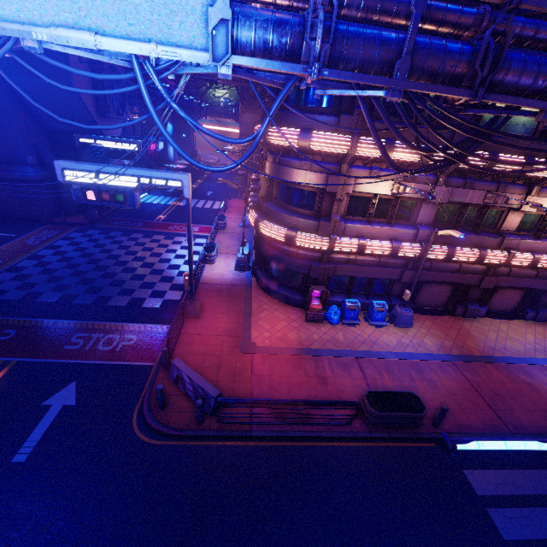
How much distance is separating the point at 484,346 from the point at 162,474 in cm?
1656

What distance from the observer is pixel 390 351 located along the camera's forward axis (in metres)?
13.8

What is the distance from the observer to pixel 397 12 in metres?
7.99

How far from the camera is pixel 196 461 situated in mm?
8617

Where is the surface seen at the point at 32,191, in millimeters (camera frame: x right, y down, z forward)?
(-20456, -6915, 23172)

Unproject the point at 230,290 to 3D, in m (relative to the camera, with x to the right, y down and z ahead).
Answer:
(-2.75, 1.06, 17.41)

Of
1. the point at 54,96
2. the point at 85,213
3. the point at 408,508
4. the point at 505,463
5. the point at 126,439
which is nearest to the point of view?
the point at 408,508

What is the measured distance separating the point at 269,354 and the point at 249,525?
6219 millimetres

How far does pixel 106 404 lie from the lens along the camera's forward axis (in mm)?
9945

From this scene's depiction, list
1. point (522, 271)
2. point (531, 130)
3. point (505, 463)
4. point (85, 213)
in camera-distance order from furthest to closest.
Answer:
point (85, 213) > point (522, 271) > point (531, 130) > point (505, 463)

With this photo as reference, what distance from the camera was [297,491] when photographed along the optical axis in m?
8.20

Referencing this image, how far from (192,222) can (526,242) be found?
26.6 metres

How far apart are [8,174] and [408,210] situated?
98.8 feet

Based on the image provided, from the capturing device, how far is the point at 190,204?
1209cm

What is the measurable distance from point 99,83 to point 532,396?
34.7 meters

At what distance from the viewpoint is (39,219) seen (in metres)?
24.3

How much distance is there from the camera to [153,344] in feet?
42.1

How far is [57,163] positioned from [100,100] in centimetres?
1647

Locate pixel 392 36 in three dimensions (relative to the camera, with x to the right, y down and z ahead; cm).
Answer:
(337, -670, 773)

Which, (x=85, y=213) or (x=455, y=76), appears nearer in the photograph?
(x=455, y=76)

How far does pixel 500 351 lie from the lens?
48.6 ft

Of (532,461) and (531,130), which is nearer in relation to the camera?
(532,461)

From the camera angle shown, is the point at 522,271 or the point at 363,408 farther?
the point at 522,271
